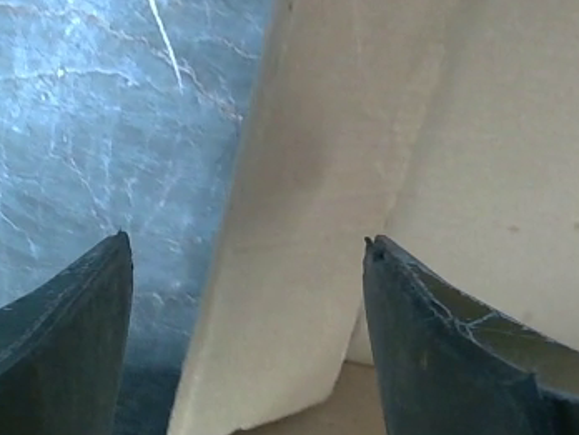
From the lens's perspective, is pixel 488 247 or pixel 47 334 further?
pixel 488 247

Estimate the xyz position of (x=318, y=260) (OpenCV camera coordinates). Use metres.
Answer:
(0.008, 0.012, 0.185)

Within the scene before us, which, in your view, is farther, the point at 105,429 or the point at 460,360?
the point at 105,429

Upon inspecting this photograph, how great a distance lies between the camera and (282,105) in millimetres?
149

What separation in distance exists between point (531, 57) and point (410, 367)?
0.439ft

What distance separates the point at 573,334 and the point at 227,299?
143 millimetres

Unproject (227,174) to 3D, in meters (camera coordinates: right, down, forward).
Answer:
(-0.021, -0.015, 0.216)

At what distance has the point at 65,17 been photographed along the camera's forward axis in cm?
19.5

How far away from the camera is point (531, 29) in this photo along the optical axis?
20.2 centimetres

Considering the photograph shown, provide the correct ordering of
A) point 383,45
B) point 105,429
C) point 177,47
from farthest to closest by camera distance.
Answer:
point 177,47
point 383,45
point 105,429

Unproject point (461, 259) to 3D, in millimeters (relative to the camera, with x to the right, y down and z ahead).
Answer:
(59, 14, 230)

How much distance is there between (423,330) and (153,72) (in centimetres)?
13.6

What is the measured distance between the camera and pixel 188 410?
17.4 centimetres

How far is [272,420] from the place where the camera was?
0.202 metres

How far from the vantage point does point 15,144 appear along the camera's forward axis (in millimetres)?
209

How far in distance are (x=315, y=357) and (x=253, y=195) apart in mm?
68

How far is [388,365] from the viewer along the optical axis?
12.6 centimetres

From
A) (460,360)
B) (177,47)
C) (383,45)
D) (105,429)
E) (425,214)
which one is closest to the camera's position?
(460,360)

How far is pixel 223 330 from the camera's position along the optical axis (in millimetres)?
170

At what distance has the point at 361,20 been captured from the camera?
151 millimetres

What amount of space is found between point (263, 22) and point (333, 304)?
0.089 m

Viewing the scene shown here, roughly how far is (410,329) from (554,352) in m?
0.026

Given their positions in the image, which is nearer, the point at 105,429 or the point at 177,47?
the point at 105,429
